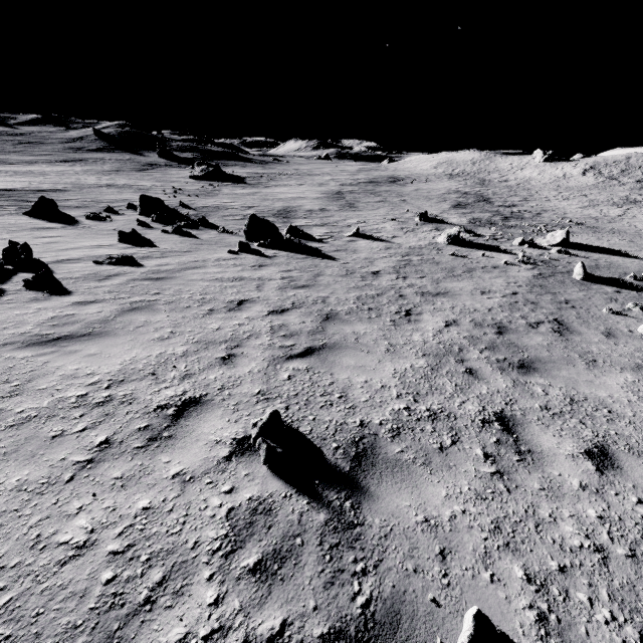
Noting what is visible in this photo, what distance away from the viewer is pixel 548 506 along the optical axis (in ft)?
10.2

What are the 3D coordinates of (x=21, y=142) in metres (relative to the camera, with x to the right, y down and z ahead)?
(-69.38, -41.49, 74.38)

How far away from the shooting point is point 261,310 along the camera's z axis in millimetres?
7285

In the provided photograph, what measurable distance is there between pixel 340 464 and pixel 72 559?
220 centimetres

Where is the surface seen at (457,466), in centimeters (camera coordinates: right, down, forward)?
(147, 156, 346)

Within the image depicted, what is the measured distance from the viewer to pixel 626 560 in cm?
270

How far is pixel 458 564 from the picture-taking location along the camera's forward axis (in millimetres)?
2504

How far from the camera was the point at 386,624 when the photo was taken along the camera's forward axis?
2084mm

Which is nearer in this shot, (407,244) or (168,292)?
(168,292)

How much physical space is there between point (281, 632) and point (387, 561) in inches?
35.1

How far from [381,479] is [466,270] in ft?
38.8

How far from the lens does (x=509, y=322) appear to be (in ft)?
26.6

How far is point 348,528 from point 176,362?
11.4ft

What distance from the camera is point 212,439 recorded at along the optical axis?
3.43m

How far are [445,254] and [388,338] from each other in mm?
10987

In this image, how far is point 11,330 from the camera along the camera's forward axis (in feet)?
18.0

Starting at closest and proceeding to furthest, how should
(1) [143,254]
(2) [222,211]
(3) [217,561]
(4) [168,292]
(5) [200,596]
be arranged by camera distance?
(5) [200,596] → (3) [217,561] → (4) [168,292] → (1) [143,254] → (2) [222,211]

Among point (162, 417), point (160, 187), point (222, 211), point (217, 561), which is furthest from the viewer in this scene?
point (160, 187)

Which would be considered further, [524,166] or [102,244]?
[524,166]

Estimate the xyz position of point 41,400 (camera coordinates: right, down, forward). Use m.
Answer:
(-3.31, 0.93, 3.81)

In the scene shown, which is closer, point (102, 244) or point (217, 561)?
point (217, 561)

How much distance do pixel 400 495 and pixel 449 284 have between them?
362 inches

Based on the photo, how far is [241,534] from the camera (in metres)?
2.52
